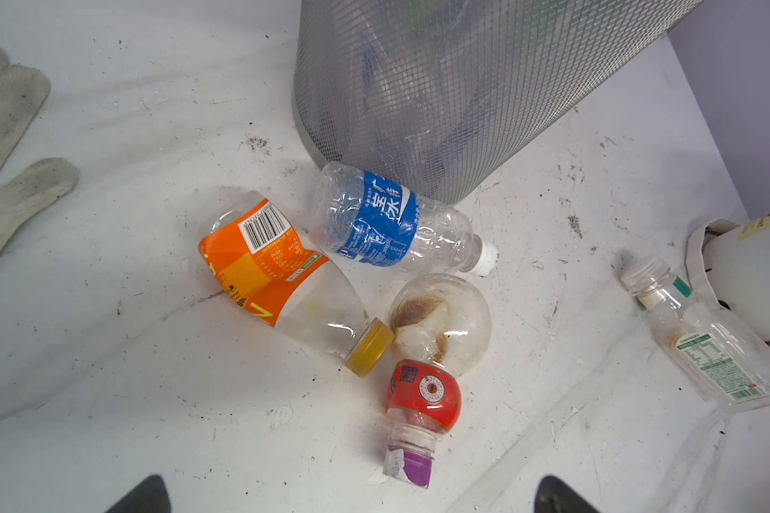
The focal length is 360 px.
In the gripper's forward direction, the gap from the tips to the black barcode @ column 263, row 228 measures 19.3 cm.
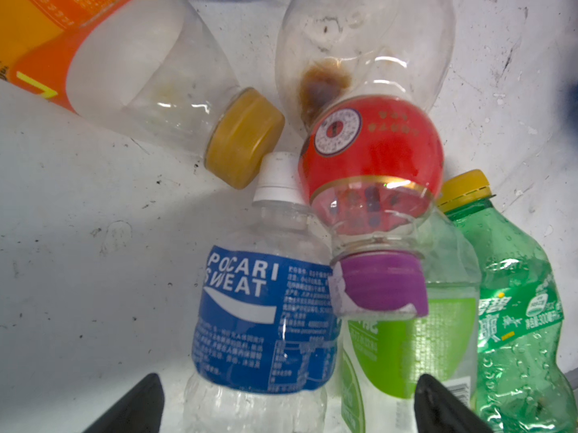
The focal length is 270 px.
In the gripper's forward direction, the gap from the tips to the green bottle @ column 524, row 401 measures 3.1 cm.
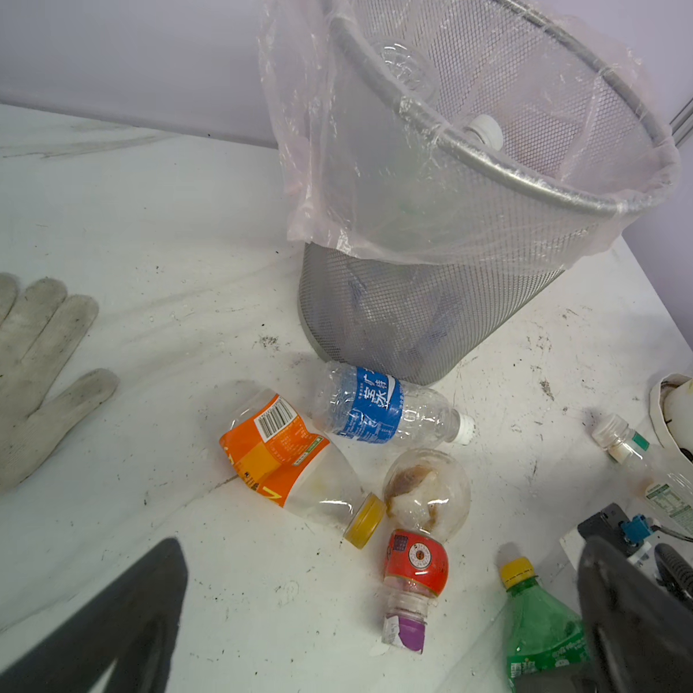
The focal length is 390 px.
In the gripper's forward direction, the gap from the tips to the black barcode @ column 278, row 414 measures 21.8 cm.
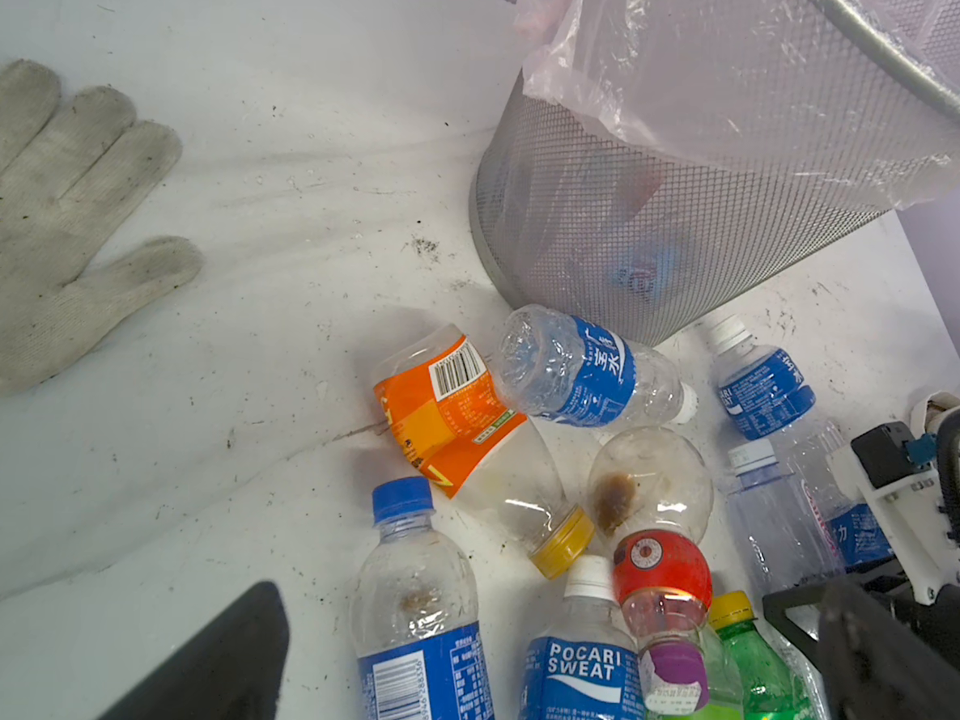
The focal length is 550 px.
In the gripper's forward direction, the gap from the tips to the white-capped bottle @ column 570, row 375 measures 20.8 cm.
